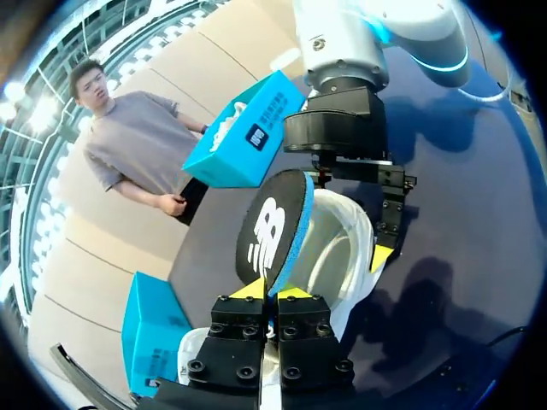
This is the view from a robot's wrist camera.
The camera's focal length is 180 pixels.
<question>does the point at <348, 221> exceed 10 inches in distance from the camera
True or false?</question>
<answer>false</answer>
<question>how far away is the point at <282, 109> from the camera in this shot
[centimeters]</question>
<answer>Roughly 46.3 centimeters from the viewpoint.</answer>
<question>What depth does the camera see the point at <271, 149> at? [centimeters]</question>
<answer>Depth: 45.1 centimeters.</answer>
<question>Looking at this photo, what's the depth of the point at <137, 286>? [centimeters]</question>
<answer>Around 38.3 centimeters.</answer>
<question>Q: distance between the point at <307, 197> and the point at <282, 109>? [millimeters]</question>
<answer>About 455 millimeters, straight-line.</answer>
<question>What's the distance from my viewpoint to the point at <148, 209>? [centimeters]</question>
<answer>140.4 centimeters, roughly.</answer>
